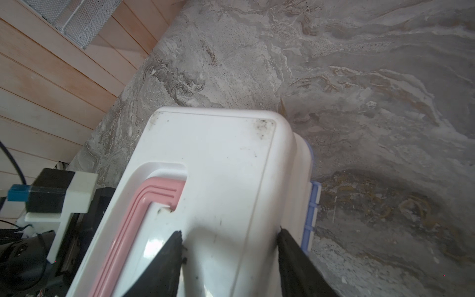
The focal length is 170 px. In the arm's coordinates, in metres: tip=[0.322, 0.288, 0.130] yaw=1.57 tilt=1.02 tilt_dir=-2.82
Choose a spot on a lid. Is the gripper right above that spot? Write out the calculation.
Lid: at (218, 154)
Spot straight below the gripper: (224, 240)
Error right in the image ~ 0.001 m
Error up in the image ~ 0.046 m
Image right, in the arm's axes = (cos(yaw), sin(yaw)) = (cos(1.57), sin(1.57)) = (0.001, 1.000)
Image up, in the arm's axes = (-sin(yaw), cos(yaw)) = (-1.000, 0.001)
Move = error right * image right + error up * image up = 0.001 * (0.001, 1.000) + 0.046 * (-1.000, 0.001) = (-0.046, 0.001) m
New position = tip + move = (0.322, 0.288) + (-0.046, 0.001) = (0.276, 0.289) m
Distance to move = sqrt((-0.046)**2 + 0.001**2) = 0.046 m
Lined up (within 0.02 m)? 0.046 >= 0.02, so no
